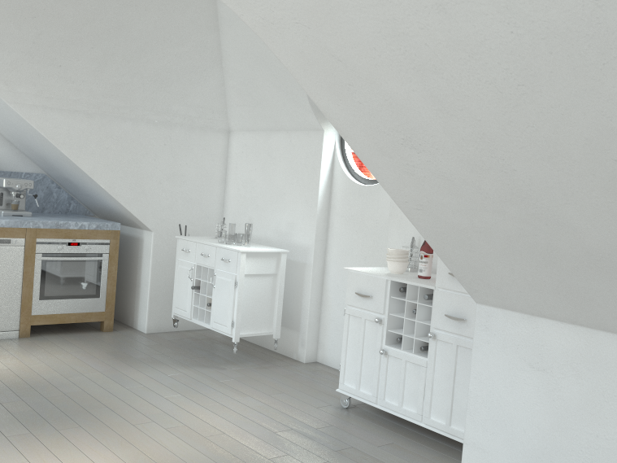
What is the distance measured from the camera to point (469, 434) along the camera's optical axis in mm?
3655

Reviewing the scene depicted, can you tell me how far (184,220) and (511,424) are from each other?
389cm

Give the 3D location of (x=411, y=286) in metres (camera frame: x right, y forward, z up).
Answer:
(0.62, 4.33, -0.33)

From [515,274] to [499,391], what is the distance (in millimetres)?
714

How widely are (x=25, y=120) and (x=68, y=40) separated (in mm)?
783

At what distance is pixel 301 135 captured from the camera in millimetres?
5939

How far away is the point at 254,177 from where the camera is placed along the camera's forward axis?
21.2 ft

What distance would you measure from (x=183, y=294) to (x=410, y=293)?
2388 mm

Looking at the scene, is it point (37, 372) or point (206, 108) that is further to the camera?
point (206, 108)

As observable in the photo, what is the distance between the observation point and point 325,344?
5.84m

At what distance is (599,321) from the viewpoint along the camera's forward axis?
3.05 m

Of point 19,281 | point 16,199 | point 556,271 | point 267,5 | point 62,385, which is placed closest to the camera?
point 267,5

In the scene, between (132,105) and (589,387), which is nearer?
(589,387)

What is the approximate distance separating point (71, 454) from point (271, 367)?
219 centimetres

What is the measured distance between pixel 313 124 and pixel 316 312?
1515mm

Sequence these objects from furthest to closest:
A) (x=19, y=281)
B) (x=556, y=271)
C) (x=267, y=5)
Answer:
(x=19, y=281) > (x=556, y=271) > (x=267, y=5)

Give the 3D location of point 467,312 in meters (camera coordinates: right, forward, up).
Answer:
(0.87, 3.92, -0.44)

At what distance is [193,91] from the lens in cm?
612

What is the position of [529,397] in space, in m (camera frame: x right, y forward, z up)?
(1.04, 3.39, -0.78)

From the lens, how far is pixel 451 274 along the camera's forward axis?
13.1 ft

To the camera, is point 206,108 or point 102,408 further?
point 206,108

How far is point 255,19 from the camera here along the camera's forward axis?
259 cm

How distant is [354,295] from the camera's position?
4.63 m
